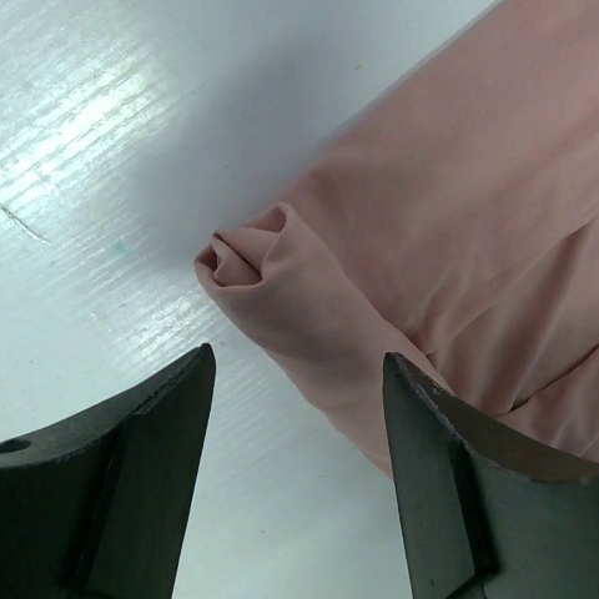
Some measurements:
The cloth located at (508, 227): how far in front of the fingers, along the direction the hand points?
About 7.0 centimetres
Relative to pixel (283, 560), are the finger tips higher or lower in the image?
Higher
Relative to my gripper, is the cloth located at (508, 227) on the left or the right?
Right
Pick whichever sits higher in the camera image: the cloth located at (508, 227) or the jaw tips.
The cloth located at (508, 227)
